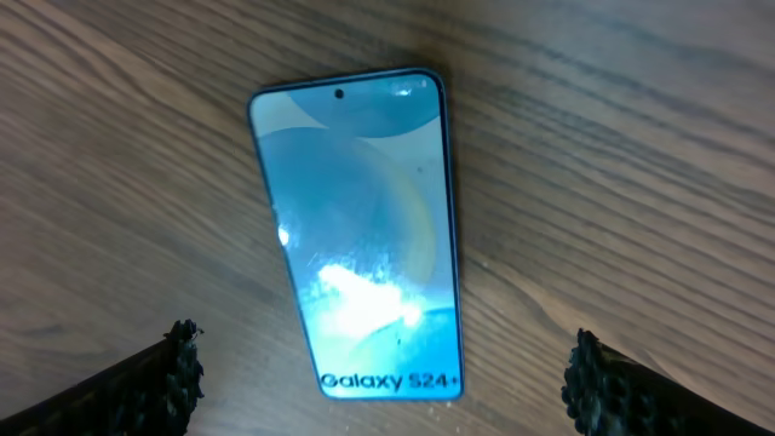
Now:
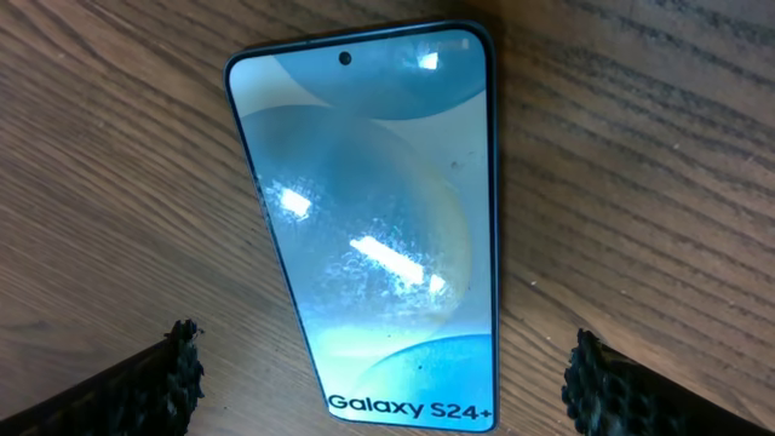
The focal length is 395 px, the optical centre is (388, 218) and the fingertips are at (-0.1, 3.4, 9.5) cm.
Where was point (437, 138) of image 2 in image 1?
[407, 150]
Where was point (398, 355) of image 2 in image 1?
[381, 332]
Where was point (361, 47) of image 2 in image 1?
[351, 86]
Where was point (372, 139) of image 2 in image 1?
[357, 153]
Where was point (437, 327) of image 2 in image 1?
[412, 305]
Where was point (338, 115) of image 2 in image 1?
[332, 135]
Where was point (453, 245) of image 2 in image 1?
[421, 234]
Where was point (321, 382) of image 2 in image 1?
[315, 363]
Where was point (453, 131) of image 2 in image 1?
[418, 145]
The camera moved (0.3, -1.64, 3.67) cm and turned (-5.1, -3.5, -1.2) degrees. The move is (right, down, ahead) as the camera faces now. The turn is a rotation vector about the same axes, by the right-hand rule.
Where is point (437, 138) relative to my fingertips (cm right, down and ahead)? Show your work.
Match in image 1: (407, 150)
Lens distortion: small
With the camera's turn undone = (407, 150) rotated by (5.1, 3.5, 1.2) degrees = (434, 113)
Shift in y = 113 - 138 = -25 px
Pixels from centre = 113 - 218 = -105 px
Depth = (focal length * move down - pixels from centre * move ahead) / shift = (395 * (-1.64) - (-105) * 3.67) / (-25) = (-647.8 - (-385.35)) / (-25) = -262.45 / (-25) = 10.5 cm
Right of the camera = (x - centre x) * depth / focal length = (437 - 388) * 10.5 / 395 = 1.3 cm
Down from the camera = (y - centre y) * depth / focal length = (138 - 218) * 10.5 / 395 = -2.1 cm
From the fingertips = (right, down, depth) - fingertips = (1.3, -2.1, 10.5) - (-0.1, 3.4, 9.5) = (1.4, -5.5, 1.0) cm
Between the fingers? no
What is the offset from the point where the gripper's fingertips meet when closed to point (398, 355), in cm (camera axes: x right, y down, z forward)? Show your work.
Match in image 1: (381, 332)
Lens distortion: small
With the camera's turn undone = (381, 332) rotated by (5.1, 3.5, 1.2) degrees = (403, 295)
Shift in y = 295 - 355 = -60 px
Pixels from centre = 295 - 218 = 77 px
Depth = (focal length * move down - pixels from centre * move ahead) / shift = (395 * (-1.64) - 77 * 3.67) / (-60) = (-647.8 - 282.59) / (-60) = -930.39 / (-60) = 15.5 cm
Right of the camera = (x - centre x) * depth / focal length = (398 - 388) * 15.5 / 395 = 0.4 cm
Down from the camera = (y - centre y) * depth / focal length = (355 - 218) * 15.5 / 395 = 5.4 cm
From the fingertips = (right, down, depth) - fingertips = (0.4, 5.4, 15.5) - (-0.1, 3.4, 9.5) = (0.5, 2.0, 6.0) cm
Between the fingers? no
